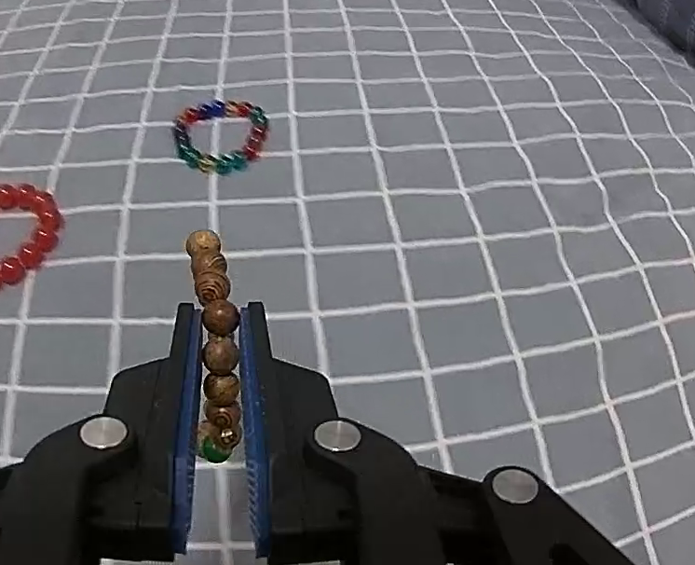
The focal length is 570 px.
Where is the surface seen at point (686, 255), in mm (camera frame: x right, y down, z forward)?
(221, -7, 326)

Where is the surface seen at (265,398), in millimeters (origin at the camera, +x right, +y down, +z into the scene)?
(-12, 18, 87)

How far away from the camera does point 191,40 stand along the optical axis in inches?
16.07

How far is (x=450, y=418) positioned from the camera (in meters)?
0.265

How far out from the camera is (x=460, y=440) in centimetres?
26.0

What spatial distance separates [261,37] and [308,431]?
404 mm

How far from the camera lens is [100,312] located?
267mm

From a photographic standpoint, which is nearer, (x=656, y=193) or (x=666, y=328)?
(x=666, y=328)

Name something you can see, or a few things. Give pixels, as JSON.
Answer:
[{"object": "brown wooden bead bracelet", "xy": [217, 330]}, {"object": "multicoloured bead bracelet", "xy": [219, 139]}]

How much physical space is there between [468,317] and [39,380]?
0.214m

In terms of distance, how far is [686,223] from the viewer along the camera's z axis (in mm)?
339

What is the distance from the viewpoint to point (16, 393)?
9.27 inches

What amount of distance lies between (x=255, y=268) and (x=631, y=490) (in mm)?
229

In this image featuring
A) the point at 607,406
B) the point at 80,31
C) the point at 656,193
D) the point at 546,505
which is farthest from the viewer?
the point at 80,31

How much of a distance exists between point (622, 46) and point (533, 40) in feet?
0.338

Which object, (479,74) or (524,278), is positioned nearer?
(524,278)

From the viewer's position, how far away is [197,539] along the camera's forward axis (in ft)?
0.717

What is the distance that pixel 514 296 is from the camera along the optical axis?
0.999ft
